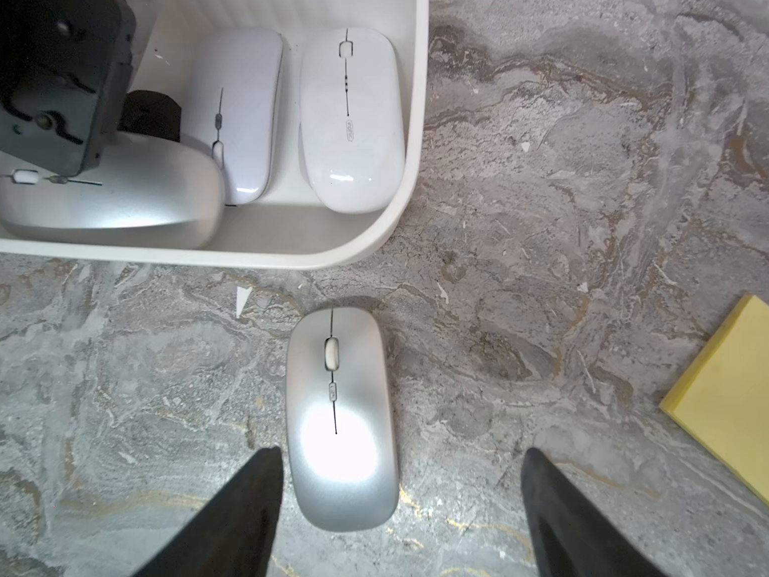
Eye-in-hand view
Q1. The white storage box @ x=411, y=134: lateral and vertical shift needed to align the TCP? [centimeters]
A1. right 0.3 centimetres / up 7.4 centimetres

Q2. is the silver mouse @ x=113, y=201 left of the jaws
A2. yes

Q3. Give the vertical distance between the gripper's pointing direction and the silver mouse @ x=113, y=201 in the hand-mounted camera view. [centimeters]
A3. up 4.4 centimetres

